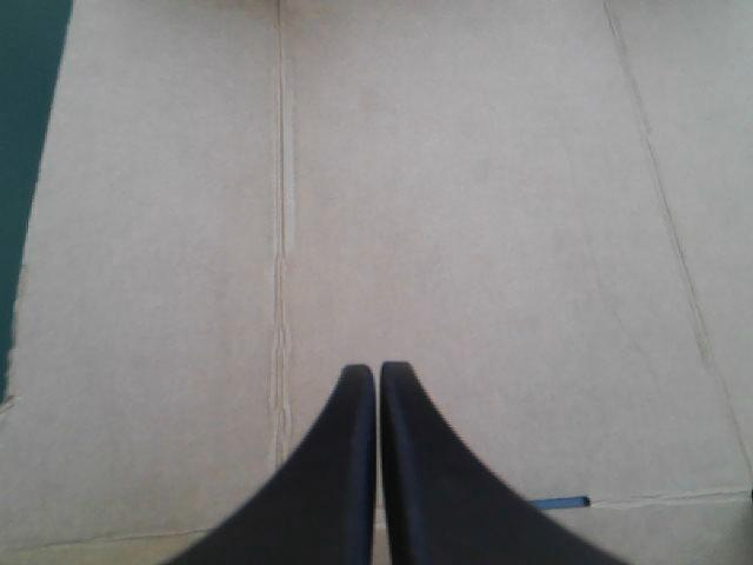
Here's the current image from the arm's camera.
does the cover located at column 165, row 236 fall within 30 cm of gripper tips Answer: Yes.
